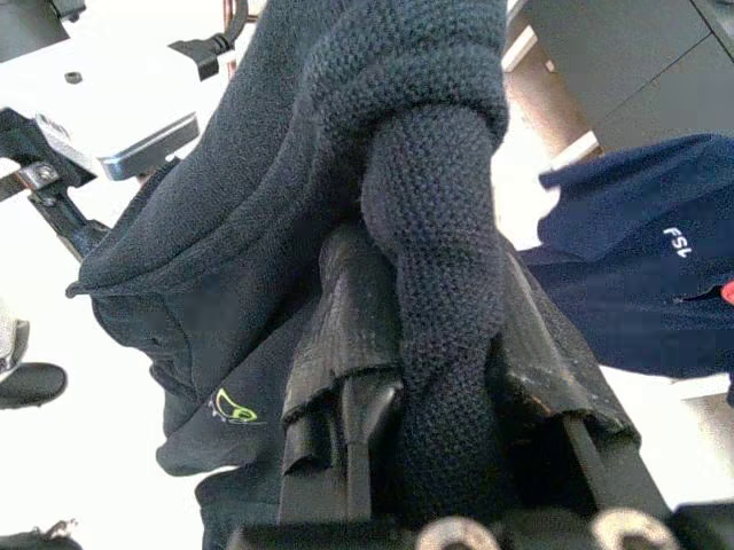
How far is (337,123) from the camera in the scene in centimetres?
6.2

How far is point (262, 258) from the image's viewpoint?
107mm

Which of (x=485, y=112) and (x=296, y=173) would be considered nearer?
(x=485, y=112)

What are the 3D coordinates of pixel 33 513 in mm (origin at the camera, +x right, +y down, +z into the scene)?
(-479, 348, 659)

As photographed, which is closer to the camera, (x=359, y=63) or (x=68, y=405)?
(x=359, y=63)

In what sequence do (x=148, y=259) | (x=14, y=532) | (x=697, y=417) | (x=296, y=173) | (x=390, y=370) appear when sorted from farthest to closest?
(x=697, y=417) > (x=14, y=532) > (x=148, y=259) > (x=296, y=173) > (x=390, y=370)

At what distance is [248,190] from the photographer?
9.9 cm

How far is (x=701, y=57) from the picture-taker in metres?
0.873

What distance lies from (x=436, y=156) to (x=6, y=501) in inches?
34.12

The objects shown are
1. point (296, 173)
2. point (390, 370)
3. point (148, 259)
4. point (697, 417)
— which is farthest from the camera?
point (697, 417)

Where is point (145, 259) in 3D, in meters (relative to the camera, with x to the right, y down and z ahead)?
(-0.066, -0.004, 0.136)

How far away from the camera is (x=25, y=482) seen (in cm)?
67.1

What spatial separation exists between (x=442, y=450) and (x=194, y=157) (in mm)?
88

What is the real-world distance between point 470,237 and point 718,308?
55.7 cm

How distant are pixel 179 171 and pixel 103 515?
2.524 feet

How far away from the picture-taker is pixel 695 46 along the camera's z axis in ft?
2.881

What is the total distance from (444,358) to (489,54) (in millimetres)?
38

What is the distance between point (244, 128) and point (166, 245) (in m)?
0.049

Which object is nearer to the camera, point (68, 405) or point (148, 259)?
point (148, 259)

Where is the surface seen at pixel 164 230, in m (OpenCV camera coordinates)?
(-0.054, -0.011, 0.123)

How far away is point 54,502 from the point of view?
0.671 metres

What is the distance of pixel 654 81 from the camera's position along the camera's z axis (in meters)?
0.954

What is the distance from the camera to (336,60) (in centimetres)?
5.9
